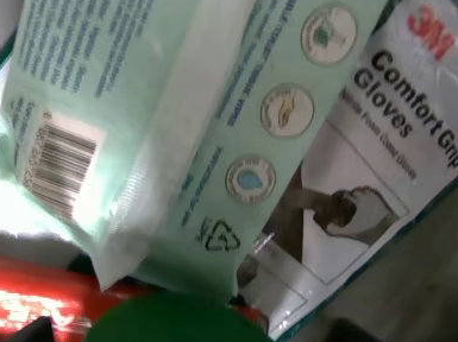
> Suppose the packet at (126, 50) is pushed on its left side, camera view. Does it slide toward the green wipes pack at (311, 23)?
yes
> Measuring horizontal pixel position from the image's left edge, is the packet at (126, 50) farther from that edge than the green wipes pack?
no
